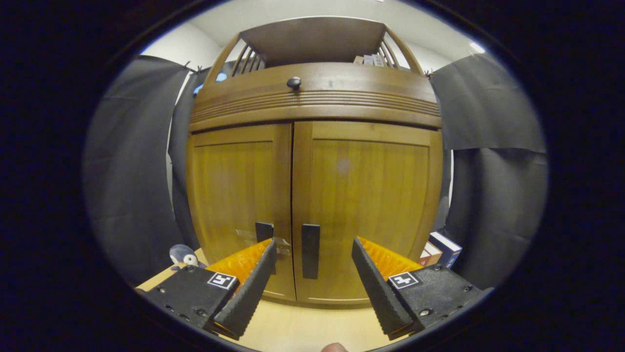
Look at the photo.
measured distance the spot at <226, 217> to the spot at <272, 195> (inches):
5.3
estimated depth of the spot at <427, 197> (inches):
9.1
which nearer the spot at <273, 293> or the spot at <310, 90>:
spot at <310, 90>
